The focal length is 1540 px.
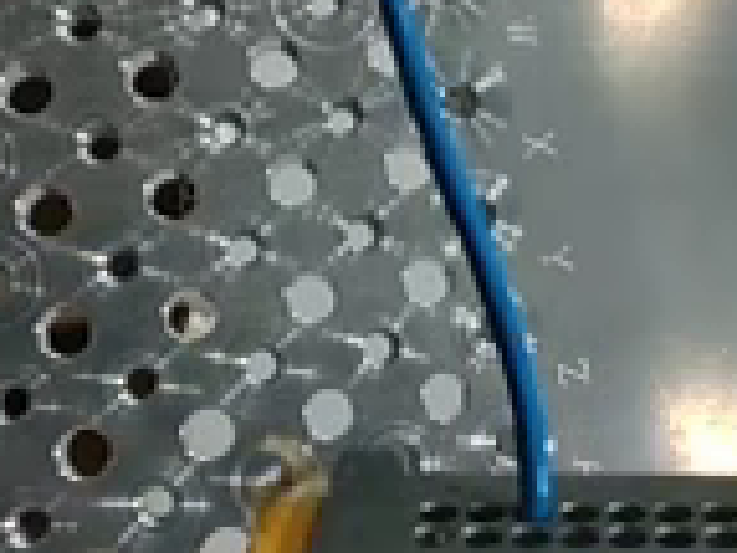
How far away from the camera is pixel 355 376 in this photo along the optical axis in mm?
260

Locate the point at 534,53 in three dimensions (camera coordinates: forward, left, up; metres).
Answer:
(0.267, -0.029, 0.039)

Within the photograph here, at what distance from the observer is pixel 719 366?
0.265 meters

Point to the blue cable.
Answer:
[452, 140]

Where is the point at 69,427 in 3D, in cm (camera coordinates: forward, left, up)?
(25.7, 4.8, -2.5)

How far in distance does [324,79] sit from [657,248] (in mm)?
64

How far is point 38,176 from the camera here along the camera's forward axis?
10.20 inches

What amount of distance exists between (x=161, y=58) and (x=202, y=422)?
2.39 inches

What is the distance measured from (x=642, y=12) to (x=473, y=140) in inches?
1.50

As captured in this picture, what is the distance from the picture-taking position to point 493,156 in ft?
0.870

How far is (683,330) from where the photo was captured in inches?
10.45

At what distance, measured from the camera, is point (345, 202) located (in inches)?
10.34

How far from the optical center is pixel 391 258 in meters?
0.262

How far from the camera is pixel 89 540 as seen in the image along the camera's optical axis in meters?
0.255
